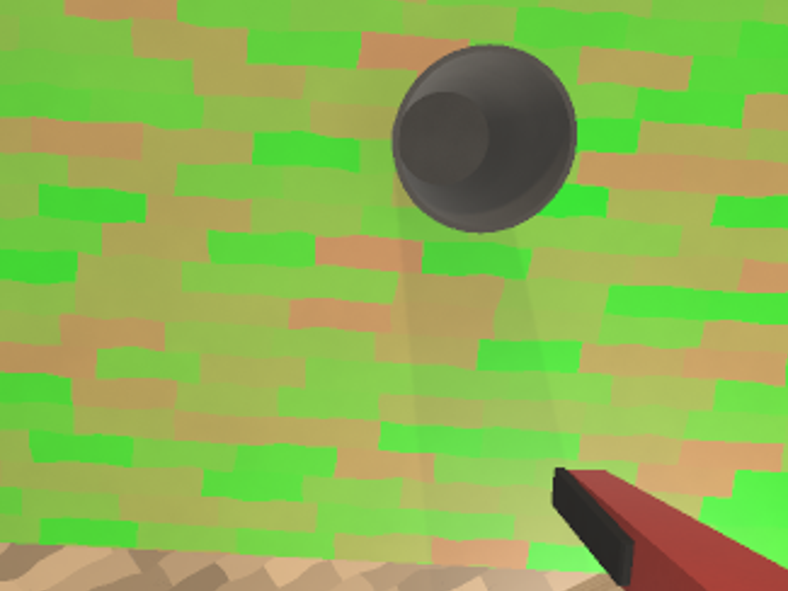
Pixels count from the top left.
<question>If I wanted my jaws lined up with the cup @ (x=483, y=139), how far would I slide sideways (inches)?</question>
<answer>right: 4.9</answer>
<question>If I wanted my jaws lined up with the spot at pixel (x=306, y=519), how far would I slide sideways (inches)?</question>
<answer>right: 1.0</answer>
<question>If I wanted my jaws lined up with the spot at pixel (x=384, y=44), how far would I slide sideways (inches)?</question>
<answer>right: 2.7</answer>
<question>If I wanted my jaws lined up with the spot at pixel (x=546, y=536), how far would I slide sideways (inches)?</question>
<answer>right: 7.0</answer>
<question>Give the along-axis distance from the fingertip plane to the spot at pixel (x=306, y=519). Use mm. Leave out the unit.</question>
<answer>370</answer>
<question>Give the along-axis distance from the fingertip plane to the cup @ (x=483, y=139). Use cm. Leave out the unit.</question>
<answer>35.8</answer>
